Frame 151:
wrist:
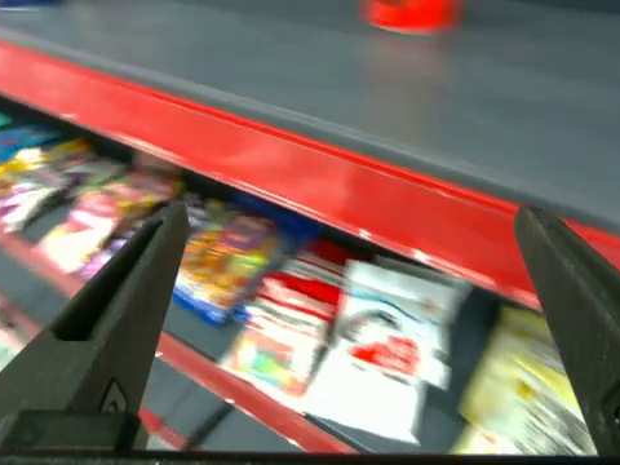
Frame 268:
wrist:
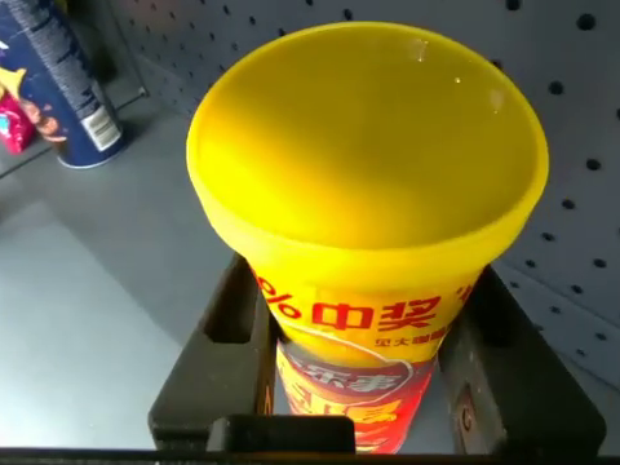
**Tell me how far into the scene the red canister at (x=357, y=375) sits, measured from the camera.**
9.1 cm

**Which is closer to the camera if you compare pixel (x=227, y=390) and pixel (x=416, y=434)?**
Pixel (x=227, y=390)

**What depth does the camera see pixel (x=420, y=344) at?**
8.5 cm

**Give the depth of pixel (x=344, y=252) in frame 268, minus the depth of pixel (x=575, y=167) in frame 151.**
-13.8 cm

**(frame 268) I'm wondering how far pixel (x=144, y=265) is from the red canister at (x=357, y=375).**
26.2 cm

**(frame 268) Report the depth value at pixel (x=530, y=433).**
6.6 cm

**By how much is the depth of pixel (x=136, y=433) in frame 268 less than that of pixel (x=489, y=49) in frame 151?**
6.1 cm

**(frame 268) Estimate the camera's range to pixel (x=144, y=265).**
31.7 cm

